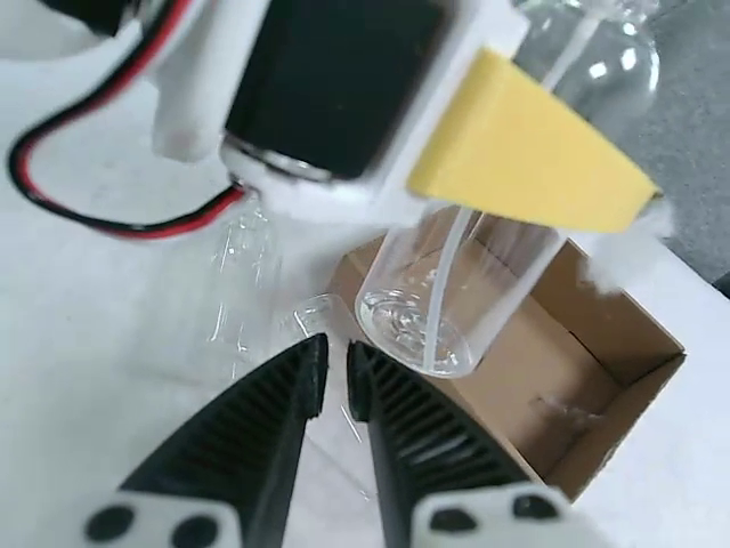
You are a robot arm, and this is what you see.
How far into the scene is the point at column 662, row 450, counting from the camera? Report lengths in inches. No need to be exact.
12 inches.

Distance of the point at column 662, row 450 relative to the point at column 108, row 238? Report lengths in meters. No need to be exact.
0.33 meters.

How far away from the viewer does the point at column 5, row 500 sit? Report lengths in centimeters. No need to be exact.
19 centimeters.

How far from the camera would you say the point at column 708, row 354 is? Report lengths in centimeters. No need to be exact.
35 centimeters.

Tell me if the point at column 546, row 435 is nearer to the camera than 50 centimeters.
Yes.

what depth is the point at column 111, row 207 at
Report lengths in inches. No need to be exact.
11 inches.

